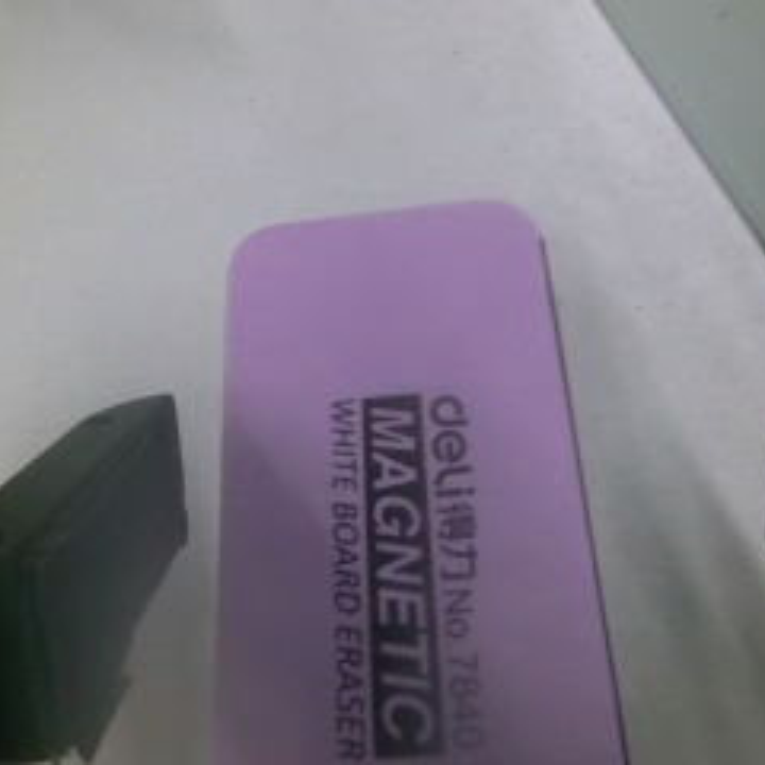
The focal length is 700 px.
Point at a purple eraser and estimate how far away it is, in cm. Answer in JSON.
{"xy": [412, 632], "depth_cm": 8.7}
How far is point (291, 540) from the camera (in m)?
0.09
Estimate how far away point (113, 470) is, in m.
0.07
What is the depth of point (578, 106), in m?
0.15
